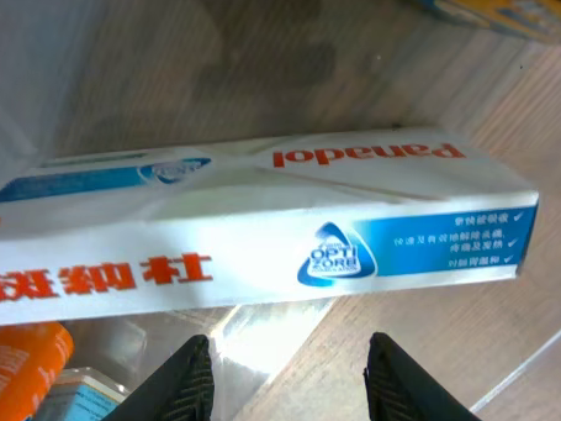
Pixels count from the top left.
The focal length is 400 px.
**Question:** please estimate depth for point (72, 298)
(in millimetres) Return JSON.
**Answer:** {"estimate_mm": 87}

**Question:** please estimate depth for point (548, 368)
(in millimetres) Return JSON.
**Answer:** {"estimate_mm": 188}

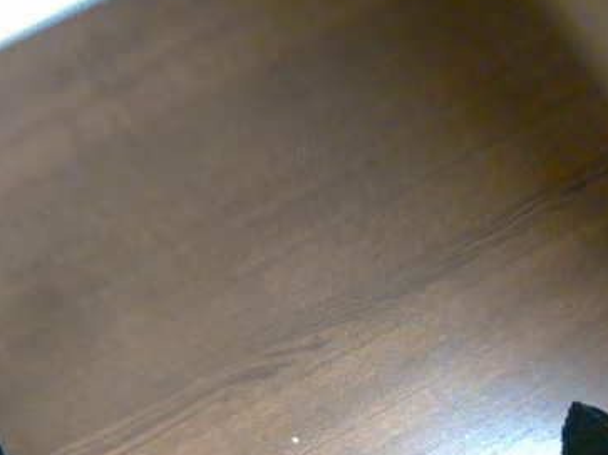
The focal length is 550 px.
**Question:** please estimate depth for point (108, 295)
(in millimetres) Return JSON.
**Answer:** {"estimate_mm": 484}

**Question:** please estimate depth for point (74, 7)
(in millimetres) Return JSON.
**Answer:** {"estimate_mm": 555}

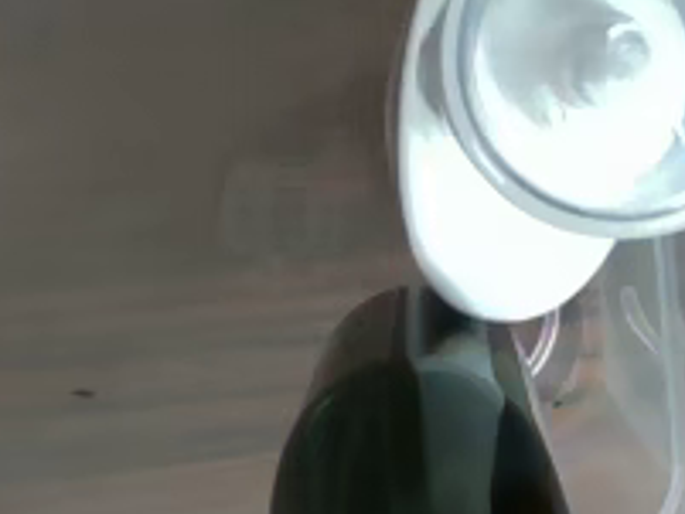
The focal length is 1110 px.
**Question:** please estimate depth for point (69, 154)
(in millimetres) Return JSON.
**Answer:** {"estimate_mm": 240}

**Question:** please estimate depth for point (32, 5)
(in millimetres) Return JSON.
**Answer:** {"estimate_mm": 235}

